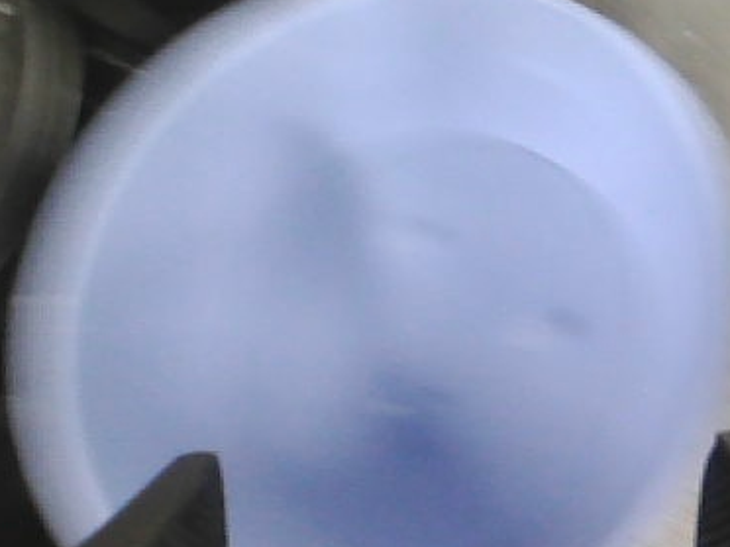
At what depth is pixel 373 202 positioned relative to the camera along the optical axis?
26.7cm

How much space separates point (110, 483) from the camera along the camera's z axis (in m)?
0.216

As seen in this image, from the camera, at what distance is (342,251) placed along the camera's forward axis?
0.874 feet

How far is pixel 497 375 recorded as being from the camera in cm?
24.8

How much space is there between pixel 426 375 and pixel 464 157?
0.200 feet

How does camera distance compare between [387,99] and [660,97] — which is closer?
[660,97]

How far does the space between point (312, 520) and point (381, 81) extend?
113mm

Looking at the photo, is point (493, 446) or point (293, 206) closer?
point (493, 446)

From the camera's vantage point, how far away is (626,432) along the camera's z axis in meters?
0.210

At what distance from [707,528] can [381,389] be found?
0.494ft

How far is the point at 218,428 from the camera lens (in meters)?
0.245

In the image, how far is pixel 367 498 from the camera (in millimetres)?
239

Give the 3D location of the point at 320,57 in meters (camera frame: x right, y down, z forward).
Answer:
(-0.011, -0.055, 0.246)

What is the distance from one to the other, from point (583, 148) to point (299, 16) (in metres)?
0.079

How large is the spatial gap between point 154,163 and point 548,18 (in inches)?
3.89

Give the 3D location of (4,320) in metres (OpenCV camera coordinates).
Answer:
(-0.109, 0.014, 0.309)

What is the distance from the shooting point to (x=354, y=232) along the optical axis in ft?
0.875

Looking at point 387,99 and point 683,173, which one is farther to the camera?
point 387,99

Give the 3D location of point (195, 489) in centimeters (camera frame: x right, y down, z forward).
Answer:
(-1.7, 2.2, 10.4)

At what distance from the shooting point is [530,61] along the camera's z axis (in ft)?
0.776

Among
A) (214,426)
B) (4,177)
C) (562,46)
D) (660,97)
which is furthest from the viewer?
(4,177)

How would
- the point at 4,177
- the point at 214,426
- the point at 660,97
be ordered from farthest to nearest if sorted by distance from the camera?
1. the point at 4,177
2. the point at 214,426
3. the point at 660,97

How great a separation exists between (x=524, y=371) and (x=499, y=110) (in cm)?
7.0
